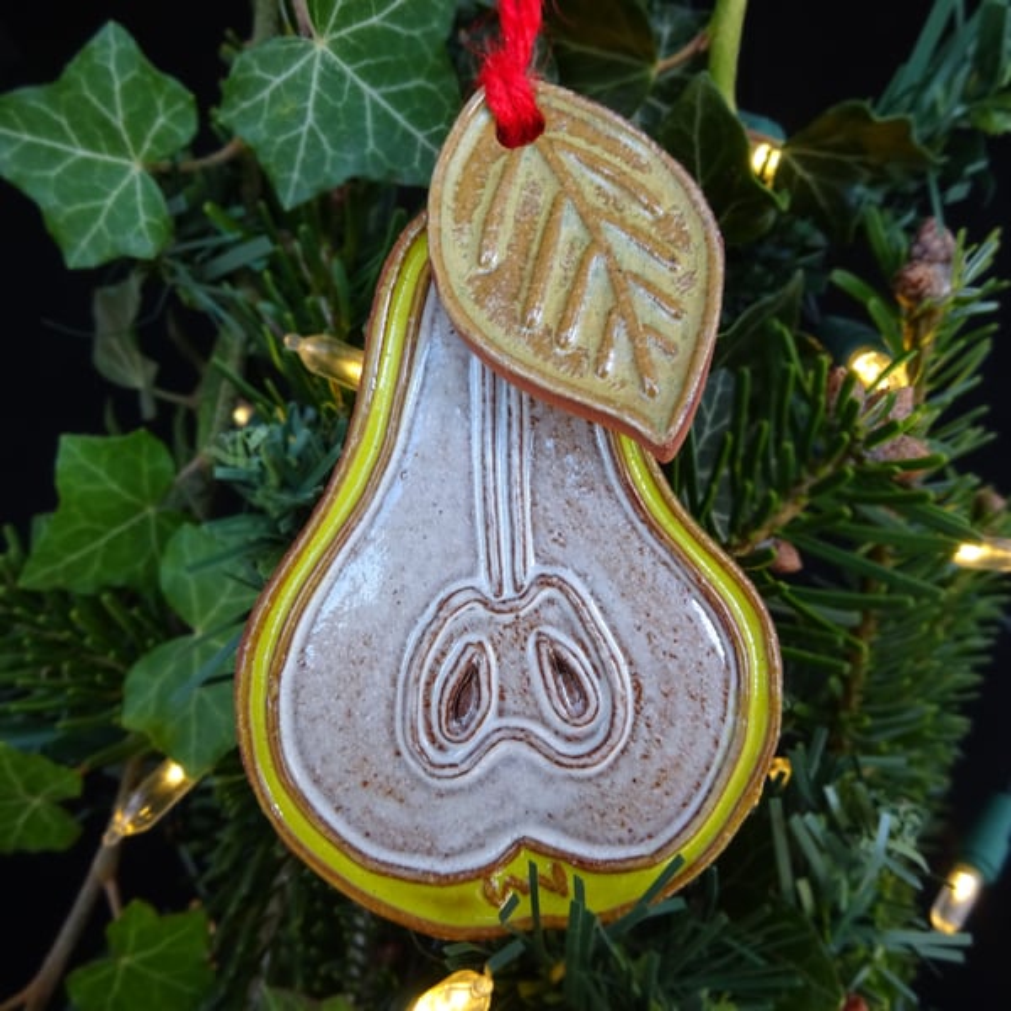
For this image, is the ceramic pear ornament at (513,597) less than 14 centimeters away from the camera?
no

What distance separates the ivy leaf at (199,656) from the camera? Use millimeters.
232 millimeters

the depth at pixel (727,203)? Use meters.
0.217 meters

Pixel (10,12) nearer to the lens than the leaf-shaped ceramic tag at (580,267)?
no

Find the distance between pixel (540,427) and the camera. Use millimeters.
197 millimeters

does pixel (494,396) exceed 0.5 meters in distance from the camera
no

